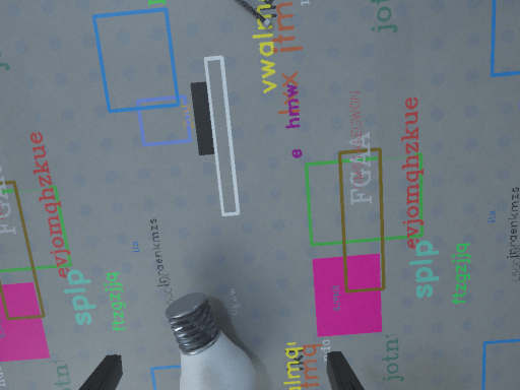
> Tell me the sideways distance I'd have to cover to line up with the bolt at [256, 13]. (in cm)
Right 1.4 cm.
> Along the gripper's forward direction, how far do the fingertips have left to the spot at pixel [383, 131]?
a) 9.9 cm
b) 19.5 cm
a)
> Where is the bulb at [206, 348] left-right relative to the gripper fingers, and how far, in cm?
Left 1.6 cm.
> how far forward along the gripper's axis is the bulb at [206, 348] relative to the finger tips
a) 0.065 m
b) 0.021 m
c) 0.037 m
a)
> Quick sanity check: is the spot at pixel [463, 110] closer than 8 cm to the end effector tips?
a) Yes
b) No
b)
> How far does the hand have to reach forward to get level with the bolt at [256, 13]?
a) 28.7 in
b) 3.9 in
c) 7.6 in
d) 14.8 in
b)
